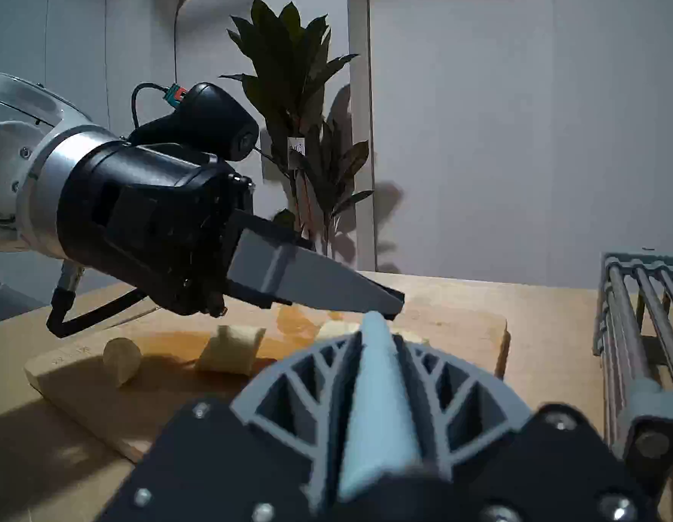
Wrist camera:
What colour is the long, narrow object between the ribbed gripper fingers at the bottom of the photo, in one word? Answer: Blue
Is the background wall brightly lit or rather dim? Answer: Rather dim
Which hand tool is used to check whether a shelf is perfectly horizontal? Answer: A spirit level
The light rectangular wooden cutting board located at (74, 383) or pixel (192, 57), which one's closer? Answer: The light rectangular wooden cutting board located at (74, 383) is in front.
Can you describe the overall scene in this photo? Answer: A robot arm reaches in from the left over a wooden board on a table, with several pale cream-coloured pieces lying on the board. A leafy plant stands against a plain pale wall in the background, and part of a metal rack is visible on the right. The camera's own gripper fills the lower middle of the view.
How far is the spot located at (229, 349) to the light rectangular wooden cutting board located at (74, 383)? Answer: Estimated: 0.127 metres.
